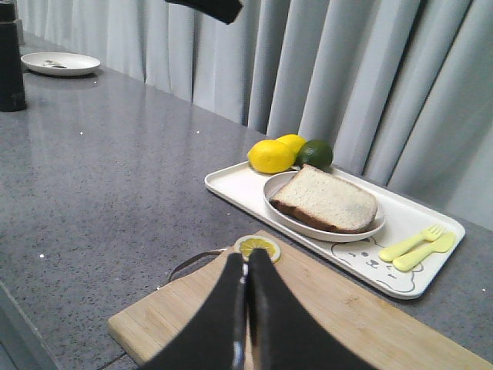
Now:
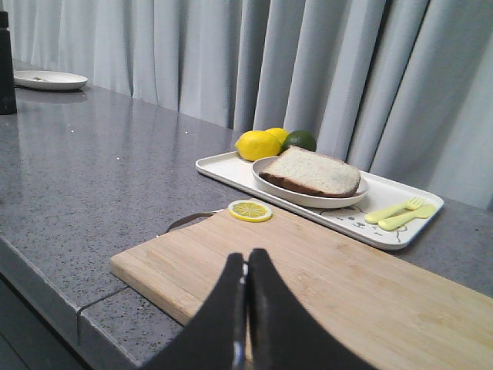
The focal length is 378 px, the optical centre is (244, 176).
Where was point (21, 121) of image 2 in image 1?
[31, 120]
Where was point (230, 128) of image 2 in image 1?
[244, 125]
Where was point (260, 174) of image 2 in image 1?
[271, 201]
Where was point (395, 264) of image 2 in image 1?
[407, 325]
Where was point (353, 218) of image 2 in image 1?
[366, 254]
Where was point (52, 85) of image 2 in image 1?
[64, 71]
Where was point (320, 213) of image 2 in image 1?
[332, 247]
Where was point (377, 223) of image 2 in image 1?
[391, 261]
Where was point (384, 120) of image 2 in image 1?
[408, 131]
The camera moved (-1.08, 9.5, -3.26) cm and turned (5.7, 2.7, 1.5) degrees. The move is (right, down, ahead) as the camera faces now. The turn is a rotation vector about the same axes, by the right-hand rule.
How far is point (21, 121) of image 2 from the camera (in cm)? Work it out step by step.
Same point in image 1: (31, 120)
Lens distortion: small
Without the rotation = (31, 120) rotated by (-5.7, -2.7, -1.5) degrees = (8, 163)
Parallax in y = 163 - 121 = 42 px
Pixels from centre = 163 - 176 = -13 px
Depth = (focal length × move down - pixels from centre × move ahead) / parallax = (378 × 9.5 - (-13) × (-3.26)) / 42 = (3591 - 42.38) / 42 = 3548.62 / 42 = 84.5 cm
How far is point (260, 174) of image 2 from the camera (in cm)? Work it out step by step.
Same point in image 1: (271, 201)
Lens distortion: small
Without the rotation = (271, 201) rotated by (-5.7, -2.7, -1.5) degrees = (254, 239)
Parallax in y = 239 - 174 = 65 px
Pixels from centre = 239 - 176 = 63 px
Depth = (focal length × move down - pixels from centre × move ahead) / parallax = (378 × 9.5 - 63 × (-3.26)) / 65 = (3591 - (-205.38)) / 65 = 3796.38 / 65 = 58.4 cm
